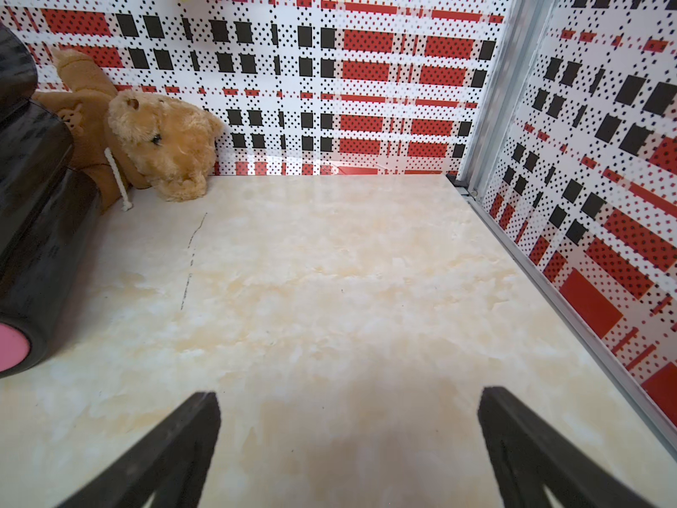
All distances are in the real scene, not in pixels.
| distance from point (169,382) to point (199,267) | 5 inches |
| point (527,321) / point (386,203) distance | 9 inches |
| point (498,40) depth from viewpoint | 15 inches |
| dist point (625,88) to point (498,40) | 8 inches |
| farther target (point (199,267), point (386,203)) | point (386,203) |
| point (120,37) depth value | 15 inches |
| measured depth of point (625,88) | 10 inches |
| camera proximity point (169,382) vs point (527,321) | point (169,382) |
